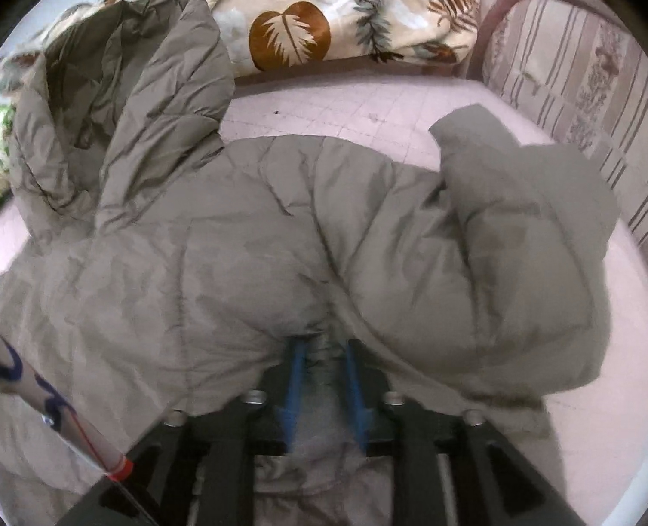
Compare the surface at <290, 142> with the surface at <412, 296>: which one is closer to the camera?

The surface at <412, 296>.

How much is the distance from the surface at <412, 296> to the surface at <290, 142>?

14.6 cm.

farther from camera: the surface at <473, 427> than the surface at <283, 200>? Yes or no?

No.

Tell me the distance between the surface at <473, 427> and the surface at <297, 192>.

15.3 cm.

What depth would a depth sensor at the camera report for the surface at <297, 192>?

16.2 cm.

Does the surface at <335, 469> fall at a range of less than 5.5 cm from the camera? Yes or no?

No.

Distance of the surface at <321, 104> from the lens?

27.5 cm.

